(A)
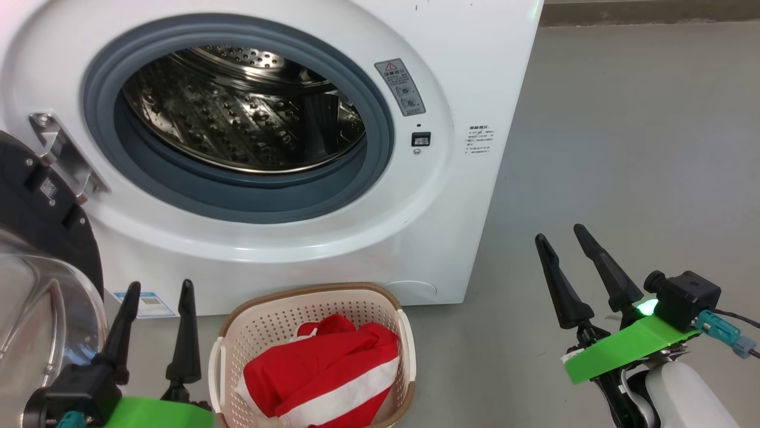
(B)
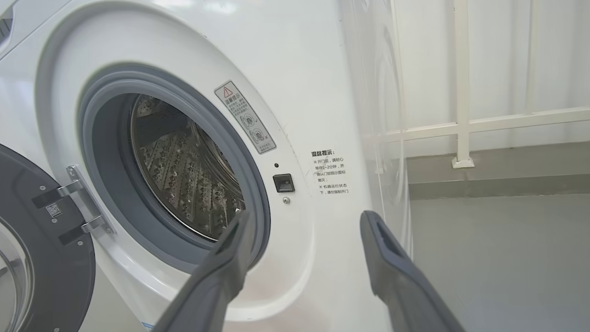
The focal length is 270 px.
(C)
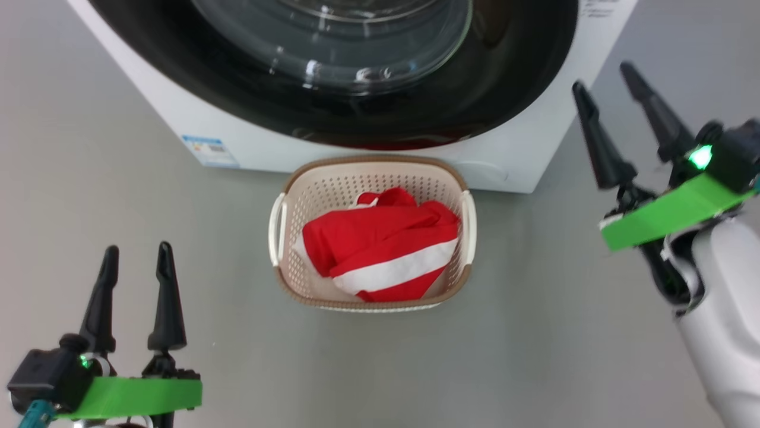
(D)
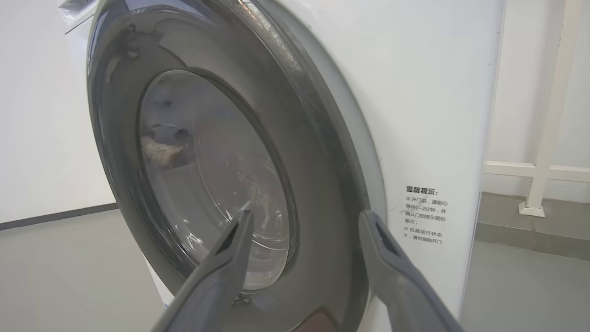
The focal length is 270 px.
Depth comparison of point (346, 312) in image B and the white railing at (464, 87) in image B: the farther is the white railing at (464, 87) in image B.
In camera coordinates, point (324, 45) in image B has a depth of 20.1 centimetres.
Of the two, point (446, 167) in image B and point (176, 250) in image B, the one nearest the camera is point (176, 250) in image B.
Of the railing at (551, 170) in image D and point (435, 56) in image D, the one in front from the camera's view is point (435, 56) in image D.
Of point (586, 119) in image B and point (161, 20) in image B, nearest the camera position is point (161, 20) in image B.
